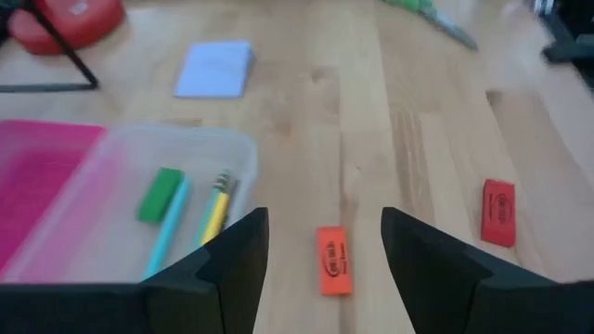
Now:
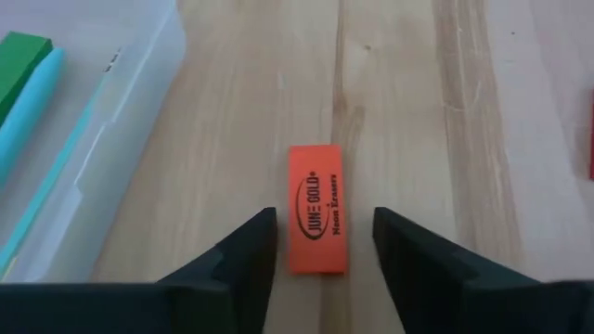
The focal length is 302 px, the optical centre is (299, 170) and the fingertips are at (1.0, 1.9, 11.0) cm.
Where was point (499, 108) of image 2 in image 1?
[432, 201]
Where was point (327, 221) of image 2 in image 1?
[340, 267]
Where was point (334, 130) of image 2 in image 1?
[341, 218]
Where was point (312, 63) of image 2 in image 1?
[327, 179]
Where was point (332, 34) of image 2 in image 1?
[338, 161]
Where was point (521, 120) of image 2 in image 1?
[443, 208]
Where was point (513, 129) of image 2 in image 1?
[439, 213]
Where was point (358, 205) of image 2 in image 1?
[356, 258]
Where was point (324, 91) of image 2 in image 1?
[333, 196]
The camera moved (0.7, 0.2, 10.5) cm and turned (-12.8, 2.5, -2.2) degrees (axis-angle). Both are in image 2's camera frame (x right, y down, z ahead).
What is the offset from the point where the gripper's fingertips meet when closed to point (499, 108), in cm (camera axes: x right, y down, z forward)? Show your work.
In image 1: (432, 201)
Lens distortion: small
Without the rotation = (432, 201) rotated by (12.8, -2.5, 2.2) degrees = (417, 138)
Shift in x = 417 - 499 = -82 px
Pixels from centre = 417 - 299 = 118 px
Depth = (focal length * move right - pixels from centre * move ahead) / shift = (302 * 0.7 - 118 * 10.5) / (-82) = (211.4 - 1239) / (-82) = -1027.6 / (-82) = 12.5 cm
Right of the camera ~ 8.4 cm
Down from the camera ~ -2.6 cm
From the fingertips = (right, down, depth) - fingertips = (8.4, -2.6, 12.5) - (1.0, 1.9, 11.0) = (7.4, -4.5, 1.5) cm
If I closed now, would that point be between the fingertips? no
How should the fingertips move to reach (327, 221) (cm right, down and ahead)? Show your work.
In image 1: (340, 267)
Lens distortion: small, but the point shifts too little to triangulate reliably
Depth by eye ~ 10.3 cm
Right of the camera = (x - centre x) * depth / focal length = (327 - 299) * 10.3 / 302 = 1.0 cm
Down from the camera = (y - centre y) * depth / focal length = (221 - 170) * 10.3 / 302 = 1.7 cm
From the fingertips = (right, down, depth) - fingertips = (1.0, 1.7, 10.3) - (1.0, 1.9, 11.0) = (0.0, -0.2, -0.7) cm
If I closed now, would that point be between the fingertips? yes
